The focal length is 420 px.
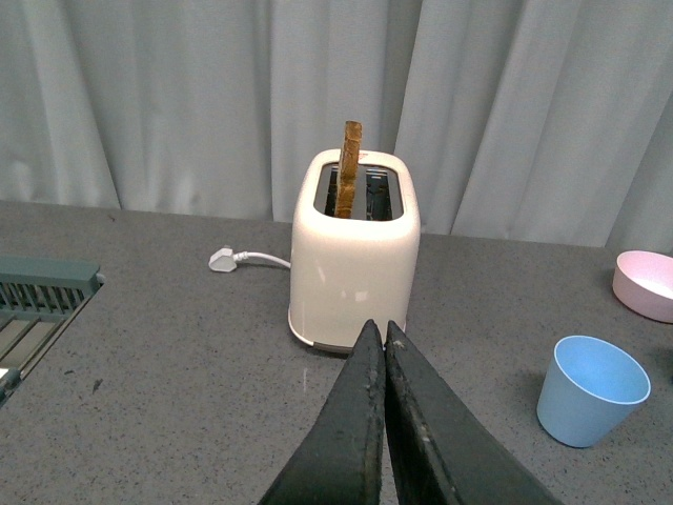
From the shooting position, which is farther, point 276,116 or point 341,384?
point 276,116

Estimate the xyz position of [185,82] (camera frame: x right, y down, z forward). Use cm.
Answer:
(-22.3, -26.0, 61.7)

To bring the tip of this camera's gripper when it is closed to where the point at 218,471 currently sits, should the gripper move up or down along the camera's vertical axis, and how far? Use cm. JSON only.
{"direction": "down", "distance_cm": 16.3}

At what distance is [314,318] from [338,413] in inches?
14.75

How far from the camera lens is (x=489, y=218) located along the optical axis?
685 millimetres

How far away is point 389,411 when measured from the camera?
85 mm

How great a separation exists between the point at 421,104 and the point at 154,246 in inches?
17.70

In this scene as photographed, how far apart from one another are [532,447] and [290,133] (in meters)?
0.514

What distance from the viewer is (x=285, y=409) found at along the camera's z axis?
0.410m

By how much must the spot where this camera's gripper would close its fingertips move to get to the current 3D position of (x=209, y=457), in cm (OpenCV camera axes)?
(-12.1, 15.5, 26.3)

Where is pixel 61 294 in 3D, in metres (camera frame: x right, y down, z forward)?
(-0.384, 0.050, 0.582)

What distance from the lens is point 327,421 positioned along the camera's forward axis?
0.067m

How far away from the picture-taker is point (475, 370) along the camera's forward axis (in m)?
0.467

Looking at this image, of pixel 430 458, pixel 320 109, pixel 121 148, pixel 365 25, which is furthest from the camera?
pixel 121 148

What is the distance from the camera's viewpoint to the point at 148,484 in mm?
343

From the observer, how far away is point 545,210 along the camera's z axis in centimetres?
67.9

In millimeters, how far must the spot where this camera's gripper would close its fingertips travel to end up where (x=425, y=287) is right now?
504

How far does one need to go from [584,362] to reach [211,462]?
1.176ft

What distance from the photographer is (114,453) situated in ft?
1.190

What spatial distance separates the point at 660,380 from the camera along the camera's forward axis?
0.468m

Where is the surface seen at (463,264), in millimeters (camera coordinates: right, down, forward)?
(196, 9, 648)

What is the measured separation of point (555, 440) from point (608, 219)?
0.437 metres

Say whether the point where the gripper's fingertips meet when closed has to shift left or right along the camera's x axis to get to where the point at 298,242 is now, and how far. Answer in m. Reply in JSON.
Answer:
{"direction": "left", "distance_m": 0.047}

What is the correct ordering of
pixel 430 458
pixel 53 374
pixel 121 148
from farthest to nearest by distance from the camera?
1. pixel 121 148
2. pixel 53 374
3. pixel 430 458

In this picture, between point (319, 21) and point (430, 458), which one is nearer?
point (430, 458)

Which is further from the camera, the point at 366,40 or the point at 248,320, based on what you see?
the point at 366,40

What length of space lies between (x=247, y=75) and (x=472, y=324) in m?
0.467
